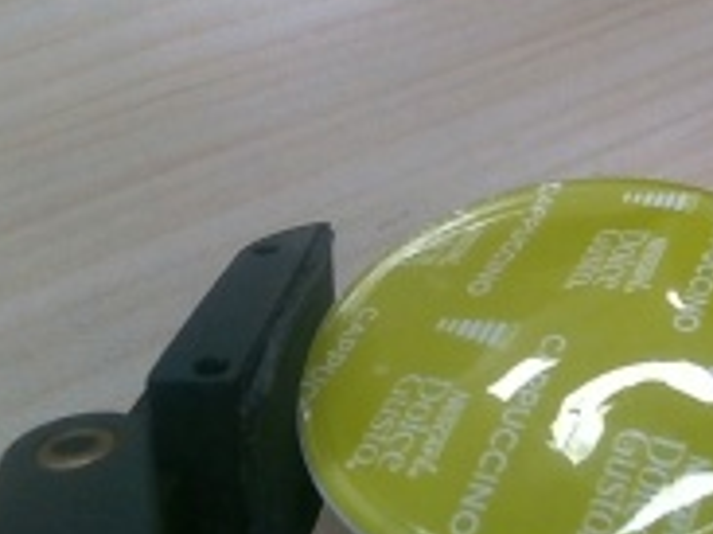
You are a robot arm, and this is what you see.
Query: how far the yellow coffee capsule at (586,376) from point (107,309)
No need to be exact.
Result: Around 94 millimeters.
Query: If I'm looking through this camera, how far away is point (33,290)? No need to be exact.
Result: Around 146 millimeters.
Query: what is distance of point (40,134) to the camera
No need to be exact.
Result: Around 161 millimeters.
